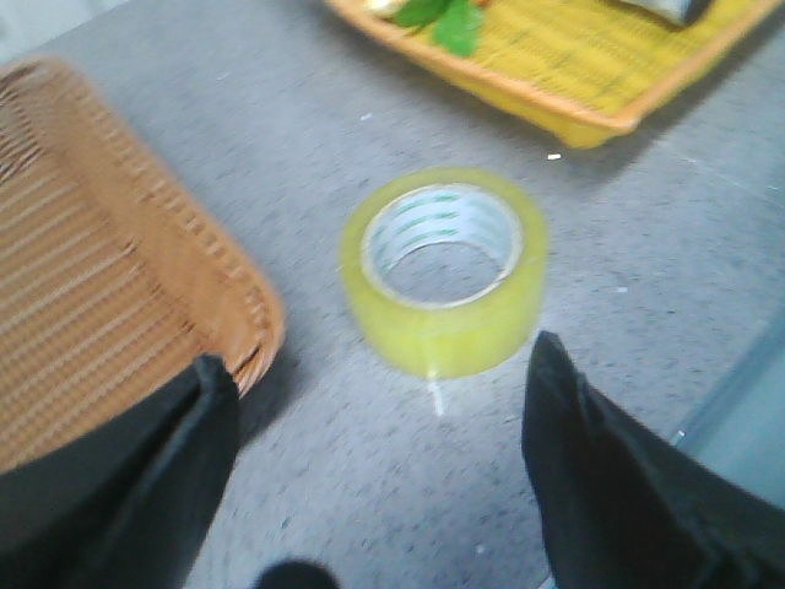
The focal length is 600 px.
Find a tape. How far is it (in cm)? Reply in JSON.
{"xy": [439, 205], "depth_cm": 35.0}
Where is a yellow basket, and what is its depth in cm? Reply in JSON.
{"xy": [582, 68], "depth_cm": 44.2}
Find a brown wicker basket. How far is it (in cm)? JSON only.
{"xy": [124, 282], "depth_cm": 37.6}
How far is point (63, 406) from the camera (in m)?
0.33
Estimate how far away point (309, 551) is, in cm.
28.0
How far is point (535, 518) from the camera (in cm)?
27.3
